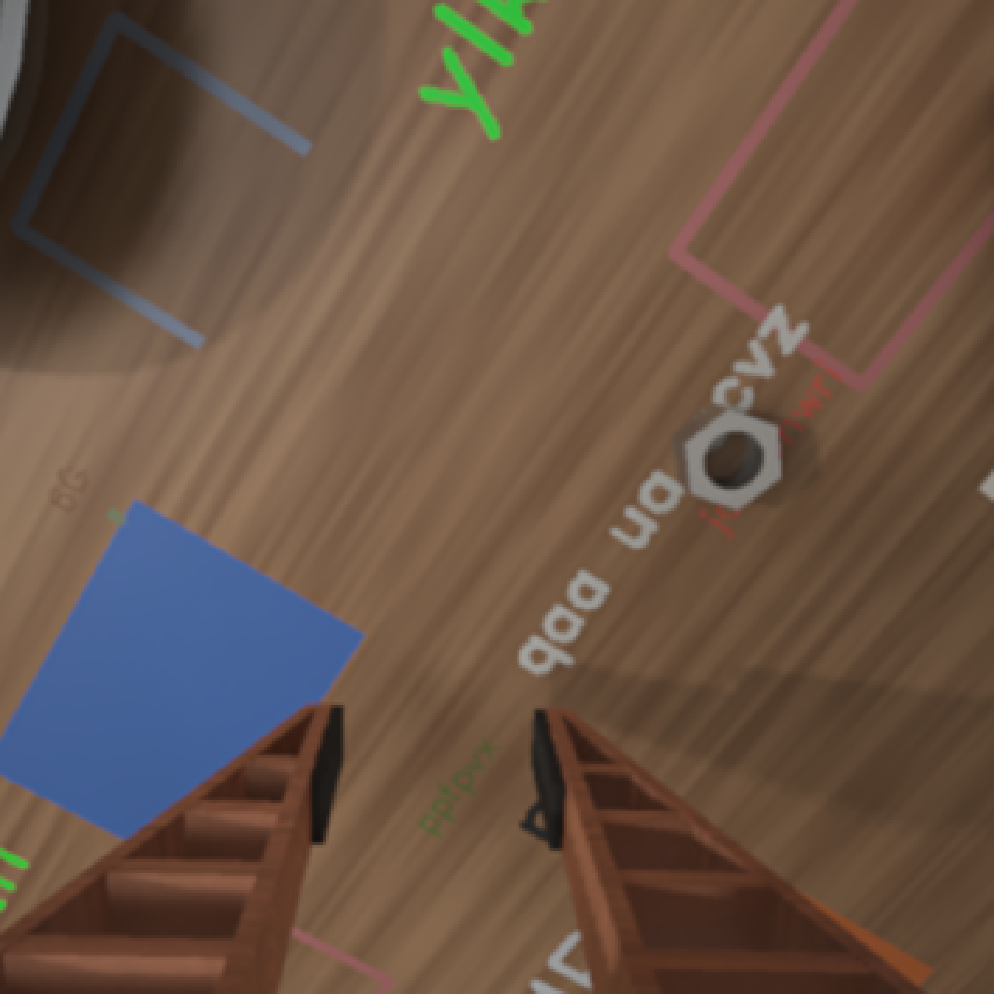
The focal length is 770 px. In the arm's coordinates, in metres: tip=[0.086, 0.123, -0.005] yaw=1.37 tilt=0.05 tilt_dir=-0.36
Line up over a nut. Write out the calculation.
Nut: pixel (751, 467)
Spot straight below the gripper: (439, 636)
Gap right in the image ≈ 0.056 m
Gap up in the image ≈ 0.038 m
Image right, in the arm's axes = (cos(yaw), sin(yaw)) = (cos(1.37), sin(1.37)) = (0.199, 0.980)
Image up, in the arm's axes = (-sin(yaw), cos(yaw)) = (-0.980, 0.199)
Move = gap right × image right + gap up × image up = 0.056 × (0.199, 0.980) + 0.038 × (-0.980, 0.199) = (-0.026, 0.062) m
Target = tip + move = (0.086, 0.123) + (-0.026, 0.062) = (0.060, 0.185) m
Length of the move = √((-0.026)² + 0.062²) = 0.067 m
Already lined up (within 0.02 m)? 0.067 ≥ 0.02, so no
